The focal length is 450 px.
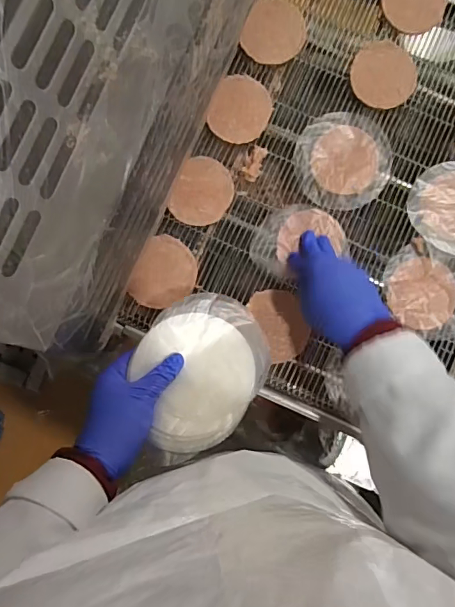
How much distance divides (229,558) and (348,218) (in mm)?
456

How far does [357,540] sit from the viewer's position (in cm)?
19.9

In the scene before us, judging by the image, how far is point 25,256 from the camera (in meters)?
0.315

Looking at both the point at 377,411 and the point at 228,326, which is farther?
the point at 228,326

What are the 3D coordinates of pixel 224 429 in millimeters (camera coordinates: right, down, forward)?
(-3, 120, 431)

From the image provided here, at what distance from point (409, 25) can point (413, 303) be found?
0.365 meters

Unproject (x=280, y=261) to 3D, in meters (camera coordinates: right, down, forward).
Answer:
(0.065, -0.051, 0.555)

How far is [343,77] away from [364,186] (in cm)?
14.6

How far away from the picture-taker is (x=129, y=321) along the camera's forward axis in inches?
21.66

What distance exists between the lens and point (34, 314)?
0.332m

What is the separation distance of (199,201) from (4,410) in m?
1.374

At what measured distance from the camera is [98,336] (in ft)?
1.517

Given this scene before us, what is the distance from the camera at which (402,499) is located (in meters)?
0.376

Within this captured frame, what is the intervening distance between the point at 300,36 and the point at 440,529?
56.8 centimetres

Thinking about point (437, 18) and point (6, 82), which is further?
point (437, 18)

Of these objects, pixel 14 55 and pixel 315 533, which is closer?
pixel 315 533

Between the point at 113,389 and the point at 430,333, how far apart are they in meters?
0.379

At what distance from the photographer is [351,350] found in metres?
0.410

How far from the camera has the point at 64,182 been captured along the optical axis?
32.3cm

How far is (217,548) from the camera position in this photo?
20.7 centimetres

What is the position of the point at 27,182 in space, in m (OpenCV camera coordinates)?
(-0.134, -0.081, 0.301)

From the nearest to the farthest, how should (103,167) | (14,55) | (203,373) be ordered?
(14,55) → (103,167) → (203,373)

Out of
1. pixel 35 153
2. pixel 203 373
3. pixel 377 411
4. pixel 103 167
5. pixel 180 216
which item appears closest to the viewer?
pixel 35 153
